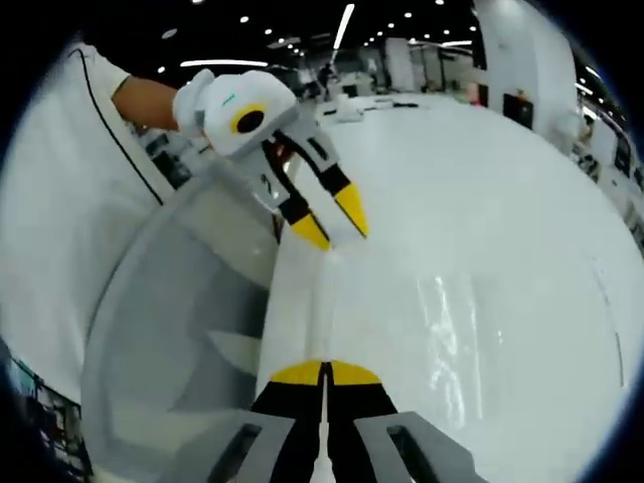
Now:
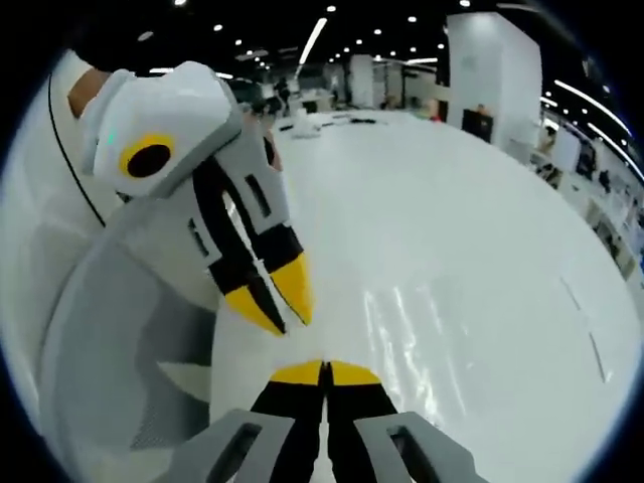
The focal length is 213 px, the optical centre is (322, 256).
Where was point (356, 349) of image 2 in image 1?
[390, 334]
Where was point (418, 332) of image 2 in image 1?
[448, 322]
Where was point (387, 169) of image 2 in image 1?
[429, 157]
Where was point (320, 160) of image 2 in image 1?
[363, 147]
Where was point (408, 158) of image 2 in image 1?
[449, 146]
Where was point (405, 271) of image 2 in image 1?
[442, 261]
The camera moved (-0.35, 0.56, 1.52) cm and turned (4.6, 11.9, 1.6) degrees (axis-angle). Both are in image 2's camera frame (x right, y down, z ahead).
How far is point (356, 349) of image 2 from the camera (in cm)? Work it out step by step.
Match in image 1: (390, 334)
Lens distortion: too large to triangulate
Depth by eye ≈ 19.6 cm
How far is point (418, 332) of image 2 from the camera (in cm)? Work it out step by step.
Match in image 1: (448, 322)
Lens distortion: too large to triangulate
Depth by eye ≈ 20.0 cm
